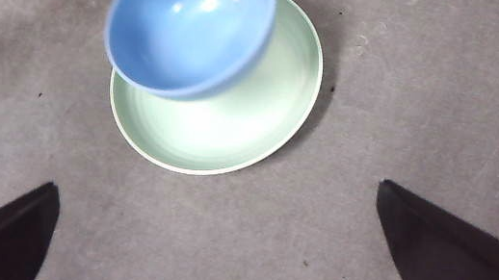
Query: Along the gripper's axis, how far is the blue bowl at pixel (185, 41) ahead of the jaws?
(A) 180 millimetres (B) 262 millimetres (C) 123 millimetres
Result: B
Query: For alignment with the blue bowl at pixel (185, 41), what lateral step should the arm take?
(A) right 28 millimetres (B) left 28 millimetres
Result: B
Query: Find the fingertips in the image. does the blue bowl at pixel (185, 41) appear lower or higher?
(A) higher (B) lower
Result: A
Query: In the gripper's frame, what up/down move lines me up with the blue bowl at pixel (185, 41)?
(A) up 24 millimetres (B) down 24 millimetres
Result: B
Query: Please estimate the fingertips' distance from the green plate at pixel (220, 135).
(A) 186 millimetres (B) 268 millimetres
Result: B
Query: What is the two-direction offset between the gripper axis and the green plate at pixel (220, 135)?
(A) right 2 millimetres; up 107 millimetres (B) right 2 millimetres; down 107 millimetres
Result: B
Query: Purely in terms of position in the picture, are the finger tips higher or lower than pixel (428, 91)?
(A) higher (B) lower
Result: B
